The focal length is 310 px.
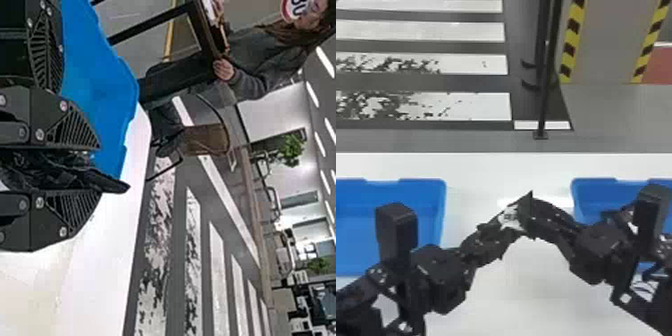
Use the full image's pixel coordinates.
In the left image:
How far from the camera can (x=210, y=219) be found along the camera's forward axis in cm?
406.8

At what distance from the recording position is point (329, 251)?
913.5 centimetres

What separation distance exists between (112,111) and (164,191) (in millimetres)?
2260

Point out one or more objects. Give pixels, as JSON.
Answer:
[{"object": "black packet", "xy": [51, 171]}]

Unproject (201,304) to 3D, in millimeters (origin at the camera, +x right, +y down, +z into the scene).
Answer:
(322, 1321, 2919)

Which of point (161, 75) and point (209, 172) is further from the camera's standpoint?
point (209, 172)

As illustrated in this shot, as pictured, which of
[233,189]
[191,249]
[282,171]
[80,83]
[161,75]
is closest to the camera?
[80,83]

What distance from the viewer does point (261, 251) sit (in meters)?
7.004

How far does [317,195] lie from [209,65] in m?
8.750

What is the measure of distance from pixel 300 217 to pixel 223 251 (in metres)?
5.918

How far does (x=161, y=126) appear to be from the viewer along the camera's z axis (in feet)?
6.348

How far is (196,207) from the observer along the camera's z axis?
3635mm

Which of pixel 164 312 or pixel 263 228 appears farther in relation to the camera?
pixel 263 228

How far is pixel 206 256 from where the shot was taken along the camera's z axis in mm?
3467

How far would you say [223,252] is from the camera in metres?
4.201

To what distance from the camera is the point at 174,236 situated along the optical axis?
2786 millimetres

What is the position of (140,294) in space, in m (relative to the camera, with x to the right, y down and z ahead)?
(-0.175, 0.834, 2.021)

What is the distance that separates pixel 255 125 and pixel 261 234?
10.917 ft
